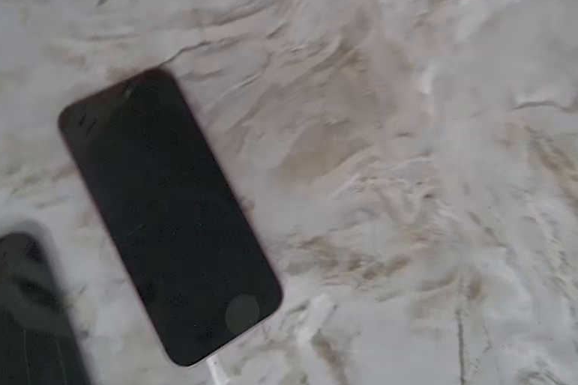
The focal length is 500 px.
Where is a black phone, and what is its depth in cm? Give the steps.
Position in the image: (203, 279)
Endpoints: (107, 88), (233, 338)
Span in pixels = √((233 - 107)² + (338 - 88)²) = 280 px
True span ≈ 14.4 cm
Depth = focal length × true span / span in pixels = 500 × 14.4 / 280 = 25.7 cm
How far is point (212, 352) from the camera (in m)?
0.263
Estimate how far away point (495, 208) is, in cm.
32.2
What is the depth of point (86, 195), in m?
0.276
